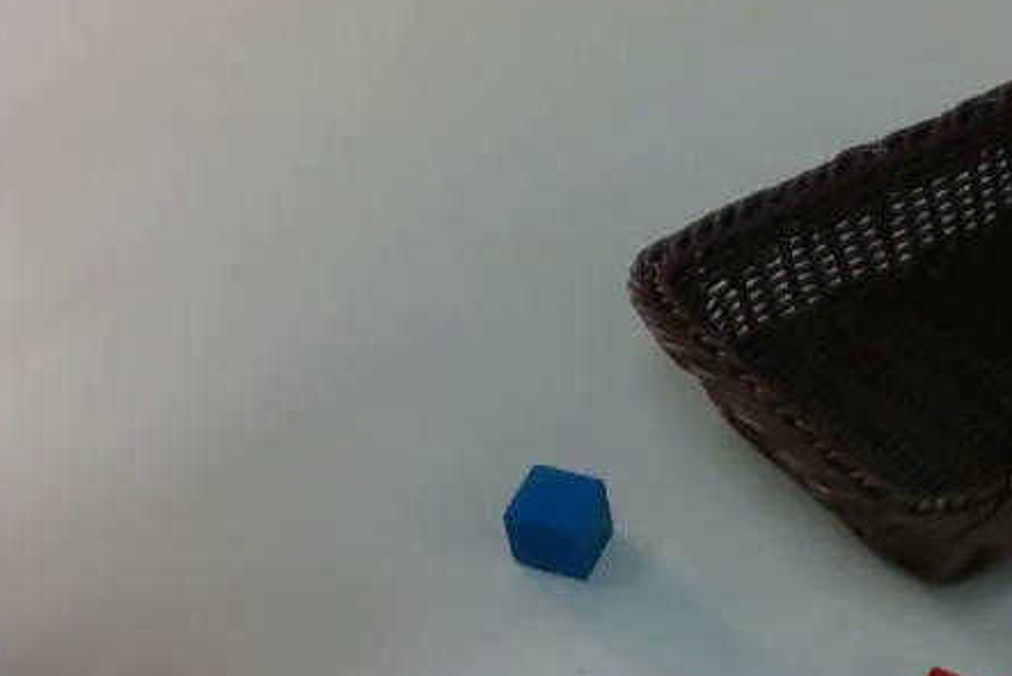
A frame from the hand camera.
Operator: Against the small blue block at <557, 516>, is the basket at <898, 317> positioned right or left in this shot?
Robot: right
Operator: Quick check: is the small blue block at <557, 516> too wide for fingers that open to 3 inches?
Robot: No
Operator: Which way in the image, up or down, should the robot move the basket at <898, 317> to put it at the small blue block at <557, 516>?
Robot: down
